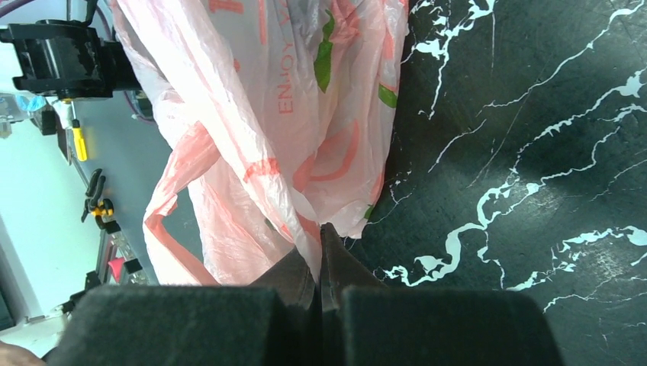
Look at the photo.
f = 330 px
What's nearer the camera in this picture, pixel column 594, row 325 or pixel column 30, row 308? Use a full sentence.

Looking at pixel column 594, row 325 and pixel column 30, row 308, the camera sits closer to pixel column 594, row 325.

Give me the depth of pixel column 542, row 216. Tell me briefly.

Pixel column 542, row 216 lies at roughly 20.6cm from the camera.

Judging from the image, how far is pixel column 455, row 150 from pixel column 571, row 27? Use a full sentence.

The actual distance between pixel column 455, row 150 and pixel column 571, row 27 is close to 9.1cm.

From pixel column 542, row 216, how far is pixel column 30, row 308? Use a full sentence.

The actual distance between pixel column 542, row 216 and pixel column 30, row 308 is close to 249.5cm.

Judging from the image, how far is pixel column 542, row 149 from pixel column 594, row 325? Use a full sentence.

The 3D distance between pixel column 542, row 149 and pixel column 594, row 325 comes to 11.5cm.

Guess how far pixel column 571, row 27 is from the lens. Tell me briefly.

Pixel column 571, row 27 lies at roughly 17.4cm from the camera.

